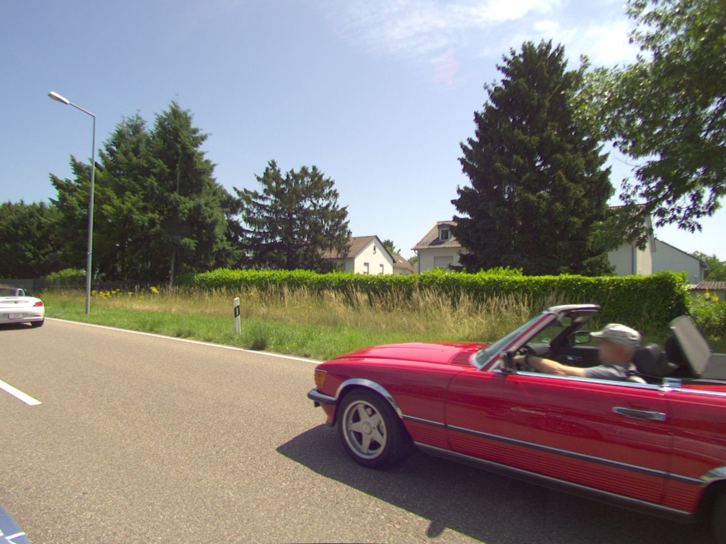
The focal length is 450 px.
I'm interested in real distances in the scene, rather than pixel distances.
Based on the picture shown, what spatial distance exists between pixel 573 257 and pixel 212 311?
1751 cm

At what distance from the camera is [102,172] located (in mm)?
37492

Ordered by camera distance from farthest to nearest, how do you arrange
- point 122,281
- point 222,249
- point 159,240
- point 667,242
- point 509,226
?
point 667,242, point 122,281, point 222,249, point 159,240, point 509,226

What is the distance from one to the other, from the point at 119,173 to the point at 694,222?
131 ft

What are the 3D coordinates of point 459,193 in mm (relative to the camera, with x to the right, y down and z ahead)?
(5410, -4334, 25916)

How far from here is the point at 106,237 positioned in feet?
106

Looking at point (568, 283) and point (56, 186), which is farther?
point (56, 186)

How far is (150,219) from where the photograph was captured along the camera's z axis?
30.3 m

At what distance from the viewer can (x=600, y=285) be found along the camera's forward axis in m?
15.8

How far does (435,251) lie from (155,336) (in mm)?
41634

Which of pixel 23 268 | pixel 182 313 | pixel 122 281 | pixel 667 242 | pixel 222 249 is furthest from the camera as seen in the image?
pixel 667 242

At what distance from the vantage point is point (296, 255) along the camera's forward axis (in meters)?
45.8

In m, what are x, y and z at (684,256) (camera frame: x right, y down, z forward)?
(40.63, -1.93, 59.69)

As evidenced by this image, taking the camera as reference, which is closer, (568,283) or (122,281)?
(568,283)

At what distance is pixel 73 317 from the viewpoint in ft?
54.1

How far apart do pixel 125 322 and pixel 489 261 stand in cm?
1888

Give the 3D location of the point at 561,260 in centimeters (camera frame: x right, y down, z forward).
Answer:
(981, -54, 2300)

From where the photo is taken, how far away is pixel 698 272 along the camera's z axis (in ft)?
193

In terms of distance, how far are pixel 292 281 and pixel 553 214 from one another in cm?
1360

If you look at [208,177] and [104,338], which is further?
[208,177]

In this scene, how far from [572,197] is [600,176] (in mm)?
2219

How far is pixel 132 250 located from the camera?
3130 cm

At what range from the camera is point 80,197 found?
33.8m
